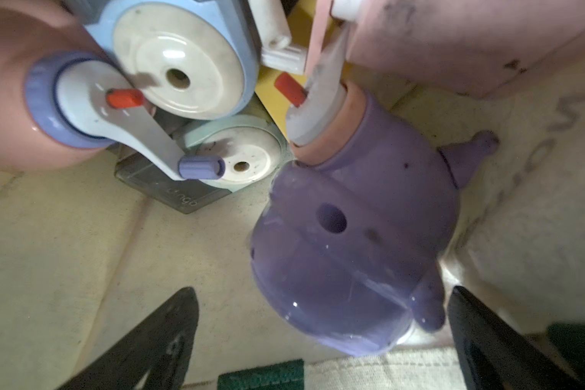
To carry the mint sharpener seen at [238, 149] over to the pink sharpener seen at [481, 5], should the arm head toward the right side of the frame? -> yes
Suppose the pink sharpener seen at [481, 5] and the mint sharpener seen at [238, 149] trade spots. Would the pink sharpener seen at [481, 5] then be the one farther left in the image? -> yes
After turning the picture upside down, would the pink sharpener seen at [481, 5] end up nearer the bottom edge than the mint sharpener seen at [238, 149]? -> yes
Pushing the lilac crank knob from its left side in the image, would it travel toward the edge or the middle of the photo? -> the middle
If a loop walks image rows from top to bottom, which of the pink sharpener seen at [481, 5] or the lilac crank knob does it hit first? -> the pink sharpener
Should a planner that only sees the right half of the picture be able to grasp the lilac crank knob? -> no
